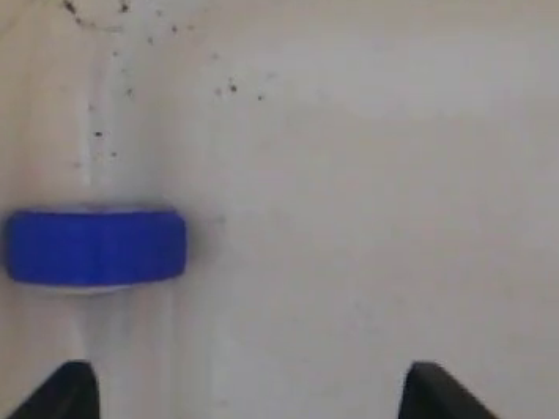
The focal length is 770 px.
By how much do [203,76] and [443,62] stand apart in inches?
1.80

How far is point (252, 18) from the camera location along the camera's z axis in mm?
150

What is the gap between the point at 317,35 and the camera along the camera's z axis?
0.15 metres

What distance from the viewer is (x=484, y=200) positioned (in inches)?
5.68

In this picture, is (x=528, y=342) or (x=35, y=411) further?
(x=528, y=342)

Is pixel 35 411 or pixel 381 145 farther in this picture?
pixel 381 145

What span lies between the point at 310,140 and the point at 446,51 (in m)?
0.03

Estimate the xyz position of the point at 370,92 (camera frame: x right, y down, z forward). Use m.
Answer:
(0.017, -0.022, 0.147)

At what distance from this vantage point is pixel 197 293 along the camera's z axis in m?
0.16

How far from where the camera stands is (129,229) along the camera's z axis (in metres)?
0.14

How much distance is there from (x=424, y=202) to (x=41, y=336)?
8.2 centimetres

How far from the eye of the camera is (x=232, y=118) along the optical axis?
5.98 inches

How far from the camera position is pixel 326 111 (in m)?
0.15

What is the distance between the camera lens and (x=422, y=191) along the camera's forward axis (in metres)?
0.15

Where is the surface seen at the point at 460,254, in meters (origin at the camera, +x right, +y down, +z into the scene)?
(0.034, 0.008, 0.146)

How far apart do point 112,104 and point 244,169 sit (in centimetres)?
3.0

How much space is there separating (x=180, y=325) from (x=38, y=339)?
0.03 meters

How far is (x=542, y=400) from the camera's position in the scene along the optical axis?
0.472 ft

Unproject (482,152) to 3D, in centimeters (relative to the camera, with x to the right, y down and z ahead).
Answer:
(3.7, -1.1, 14.4)

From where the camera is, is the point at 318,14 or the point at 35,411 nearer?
the point at 35,411

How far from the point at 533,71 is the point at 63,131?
0.09m
